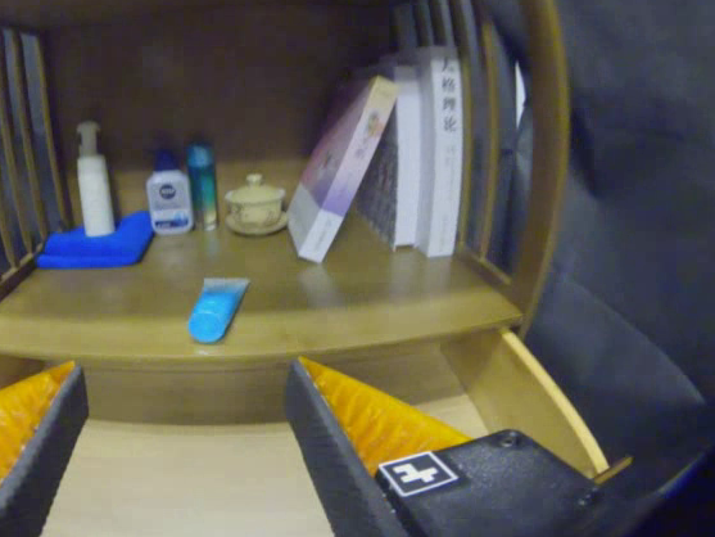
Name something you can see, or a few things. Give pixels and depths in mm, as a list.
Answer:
- saucer [263,231]: 538 mm
- pulled-out drawer [197,509]: 268 mm
- upright books [434,149]: 438 mm
- white pump bottle [94,181]: 462 mm

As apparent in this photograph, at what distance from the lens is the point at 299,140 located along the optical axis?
570 mm

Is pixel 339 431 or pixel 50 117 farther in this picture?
pixel 50 117

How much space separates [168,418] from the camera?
1.189ft

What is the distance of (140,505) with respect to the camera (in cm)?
25.6

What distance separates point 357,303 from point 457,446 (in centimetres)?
29.9

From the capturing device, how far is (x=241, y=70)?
49.4cm

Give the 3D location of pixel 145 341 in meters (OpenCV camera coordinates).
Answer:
(-0.170, 0.075, 0.308)

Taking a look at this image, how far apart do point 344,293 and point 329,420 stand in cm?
29.5

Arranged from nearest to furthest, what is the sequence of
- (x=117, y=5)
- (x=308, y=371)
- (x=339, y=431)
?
(x=339, y=431) → (x=308, y=371) → (x=117, y=5)

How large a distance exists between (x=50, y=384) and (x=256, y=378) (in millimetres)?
347

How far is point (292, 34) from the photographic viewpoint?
0.489 m

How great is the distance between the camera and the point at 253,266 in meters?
0.460

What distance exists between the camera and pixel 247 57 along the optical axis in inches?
19.18

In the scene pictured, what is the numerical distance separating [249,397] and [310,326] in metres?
0.134

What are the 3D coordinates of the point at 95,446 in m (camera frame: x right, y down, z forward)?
(-0.220, 0.209, 0.302)

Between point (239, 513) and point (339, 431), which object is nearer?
point (339, 431)

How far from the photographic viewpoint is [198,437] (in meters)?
0.348
